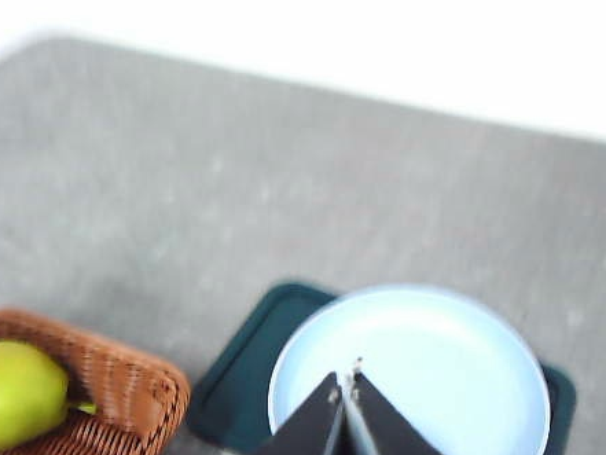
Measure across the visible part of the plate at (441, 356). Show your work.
True size ≈ 19.6 cm
Edge pixels: (288, 339), (549, 418)
Size in the image = √((549 - 288)² + (418 - 339)²) = 273 px
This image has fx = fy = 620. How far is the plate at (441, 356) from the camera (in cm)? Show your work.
Distance from the camera = focal length · true size / size in the image = 620 · 19.6 / 273 = 44.5 cm
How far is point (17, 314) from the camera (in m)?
0.467
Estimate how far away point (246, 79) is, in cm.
82.4
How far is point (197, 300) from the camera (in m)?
0.557
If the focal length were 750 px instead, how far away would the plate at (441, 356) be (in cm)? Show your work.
Distance from the camera = focal length · true size / size in the image = 750 · 19.6 / 273 = 53.8 cm
